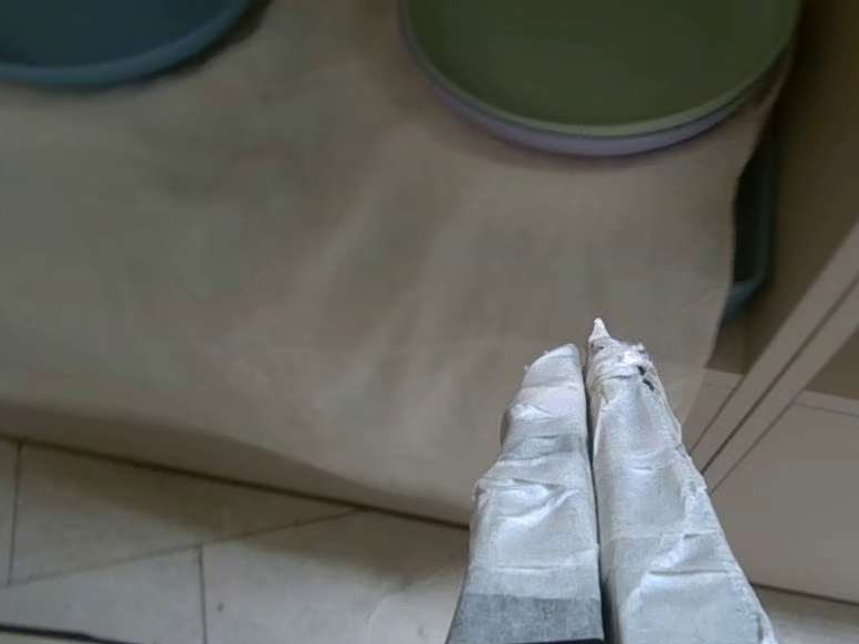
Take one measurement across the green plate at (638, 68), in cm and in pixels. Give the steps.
Real size ≈ 16.3 cm
Edge pixels: (426, 68), (767, 68)
Apparent size = 767 - 426 = 341 px
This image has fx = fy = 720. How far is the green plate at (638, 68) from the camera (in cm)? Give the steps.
Distance = focal length × real size / apparent size = 720 × 16.3 / 341 = 34.4 cm
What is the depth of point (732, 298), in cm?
36.9
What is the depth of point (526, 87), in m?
0.357
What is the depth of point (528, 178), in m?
0.343
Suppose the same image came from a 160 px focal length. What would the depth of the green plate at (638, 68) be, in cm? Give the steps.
Distance = focal length × real size / apparent size = 160 × 16.3 / 341 = 7.6 cm
